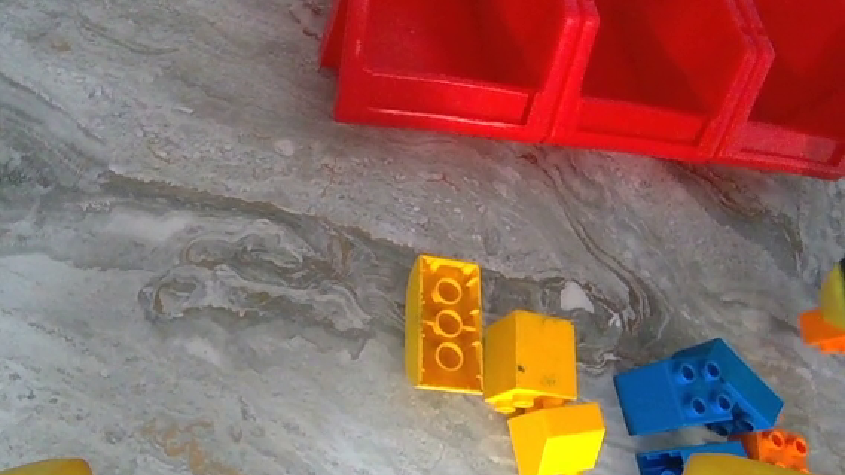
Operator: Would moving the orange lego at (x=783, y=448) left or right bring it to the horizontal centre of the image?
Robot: Left.
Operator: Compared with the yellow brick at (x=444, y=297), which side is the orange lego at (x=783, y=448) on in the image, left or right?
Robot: Right.
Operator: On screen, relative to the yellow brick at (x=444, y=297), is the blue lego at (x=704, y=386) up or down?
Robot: Down.
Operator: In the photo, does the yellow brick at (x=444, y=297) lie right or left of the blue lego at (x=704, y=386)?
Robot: Left.
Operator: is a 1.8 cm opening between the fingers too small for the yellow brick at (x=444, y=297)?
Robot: Yes.
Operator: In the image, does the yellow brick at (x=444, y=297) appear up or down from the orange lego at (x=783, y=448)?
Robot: Up.
